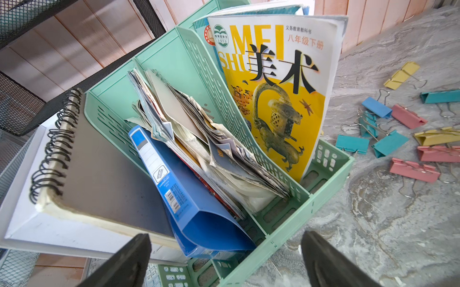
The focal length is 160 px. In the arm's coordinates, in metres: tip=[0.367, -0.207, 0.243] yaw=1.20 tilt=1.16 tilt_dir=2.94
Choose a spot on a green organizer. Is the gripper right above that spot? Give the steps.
Green organizer: at (176, 55)
Where the gripper would land: (275, 265)
Error right in the image: about -0.084 m
Error up in the image: about 0.258 m
Image right, in the arm's axes = (cos(yaw), sin(yaw)) = (cos(1.20), sin(1.20)) = (0.362, 0.932)
Image up, in the arm's axes = (-sin(yaw), cos(yaw)) = (-0.932, 0.362)
Move = error right * image right + error up * image up = -0.084 * (0.362, 0.932) + 0.258 * (-0.932, 0.362) = (-0.271, 0.015) m
Target = tip + move = (0.367, -0.207) + (-0.271, 0.015) = (0.096, -0.192) m
Distance to move = sqrt((-0.271)^2 + 0.015^2) = 0.271 m
Lined up (within 0.02 m)? 0.271 >= 0.02, so no
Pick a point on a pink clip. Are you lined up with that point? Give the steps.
Pink clip: at (411, 169)
Where the gripper would land: (275, 265)
Error right in the image: about 0.235 m
Error up in the image: about 0.113 m
Image right, in the arm's axes = (cos(yaw), sin(yaw)) = (cos(1.20), sin(1.20)) = (0.362, 0.932)
Image up, in the arm's axes = (-sin(yaw), cos(yaw)) = (-0.932, 0.362)
Move = error right * image right + error up * image up = 0.235 * (0.362, 0.932) + 0.113 * (-0.932, 0.362) = (-0.020, 0.260) m
Target = tip + move = (0.367, -0.207) + (-0.020, 0.260) = (0.347, 0.053) m
Distance to move = sqrt((-0.020)^2 + 0.260^2) = 0.261 m
Lined up (within 0.02 m)? 0.261 >= 0.02, so no
